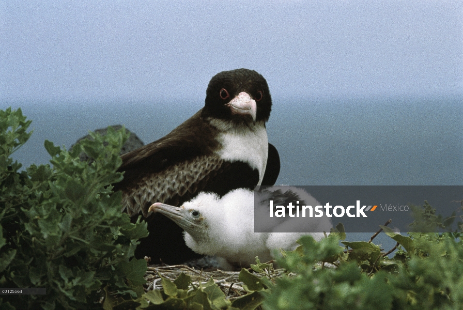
How far is the black and white bird at (202, 158) from where the picture was taken?

about 1.44m

